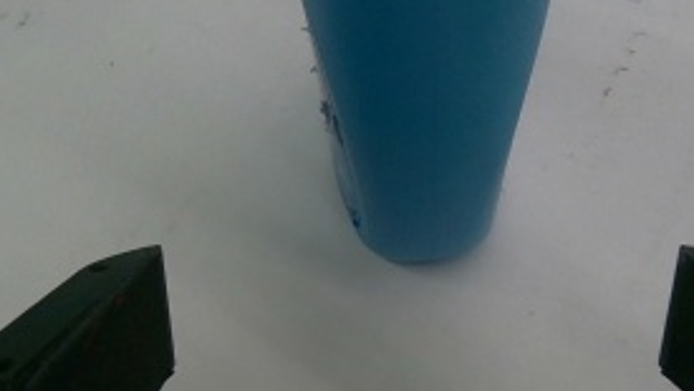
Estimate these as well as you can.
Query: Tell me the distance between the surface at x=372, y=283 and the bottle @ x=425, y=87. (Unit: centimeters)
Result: ~8 cm.
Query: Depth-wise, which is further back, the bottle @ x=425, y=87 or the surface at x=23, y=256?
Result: The surface at x=23, y=256.
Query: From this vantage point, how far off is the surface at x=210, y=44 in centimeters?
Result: ~22 cm.
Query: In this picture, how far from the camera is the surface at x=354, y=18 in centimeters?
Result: ~9 cm.
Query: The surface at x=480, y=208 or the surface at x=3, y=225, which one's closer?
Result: The surface at x=480, y=208.
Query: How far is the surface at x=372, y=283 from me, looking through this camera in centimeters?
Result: ~17 cm.
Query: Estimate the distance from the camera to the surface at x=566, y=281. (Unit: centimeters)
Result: ~16 cm.
